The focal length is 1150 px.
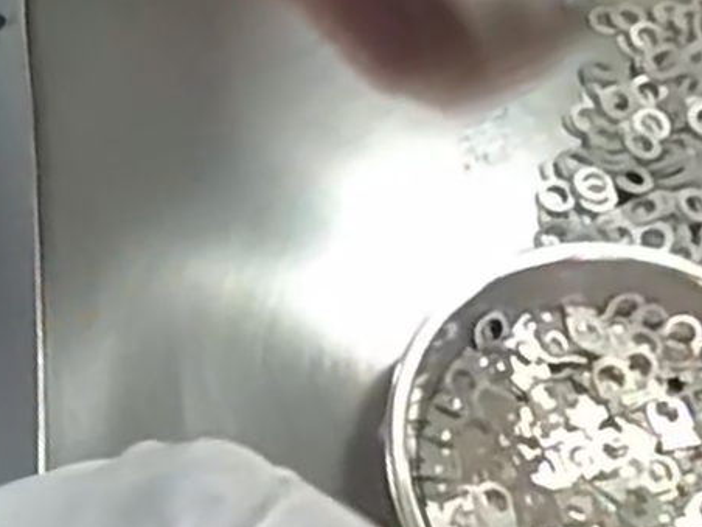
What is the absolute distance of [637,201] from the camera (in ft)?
1.420

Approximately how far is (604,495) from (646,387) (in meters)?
0.041

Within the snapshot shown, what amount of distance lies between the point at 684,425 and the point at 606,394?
0.082 feet

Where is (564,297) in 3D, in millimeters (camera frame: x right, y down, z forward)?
(68, 12, 399)

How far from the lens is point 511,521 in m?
0.362

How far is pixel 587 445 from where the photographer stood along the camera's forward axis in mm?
380

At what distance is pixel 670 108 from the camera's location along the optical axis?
456 mm

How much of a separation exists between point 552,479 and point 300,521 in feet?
0.483

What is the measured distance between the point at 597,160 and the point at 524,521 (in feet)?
0.475

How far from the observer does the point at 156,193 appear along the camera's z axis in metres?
0.545

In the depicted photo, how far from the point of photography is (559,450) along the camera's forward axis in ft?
1.239

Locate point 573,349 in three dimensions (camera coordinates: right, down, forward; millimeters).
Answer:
(71, 28, 395)

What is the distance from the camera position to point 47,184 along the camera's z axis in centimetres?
53.5

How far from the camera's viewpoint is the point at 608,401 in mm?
389

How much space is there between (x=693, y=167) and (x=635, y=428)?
0.106 metres

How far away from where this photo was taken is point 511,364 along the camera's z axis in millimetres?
387

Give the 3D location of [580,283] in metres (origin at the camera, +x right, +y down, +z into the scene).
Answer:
(0.073, 0.007, 0.401)
